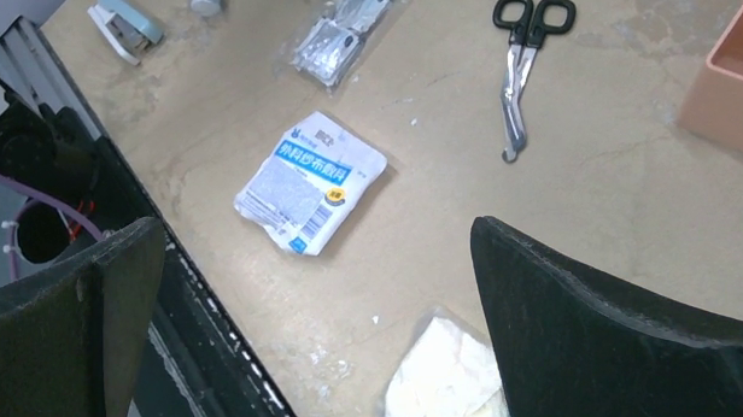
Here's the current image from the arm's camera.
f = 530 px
<question>Is the thin white packet at (321, 169) more than 20 centimeters in width? Answer yes or no.</question>
<answer>No</answer>
<question>Could you estimate how far the scissors is from the camera? Round it.</question>
<answer>Its depth is about 43 centimeters.</answer>
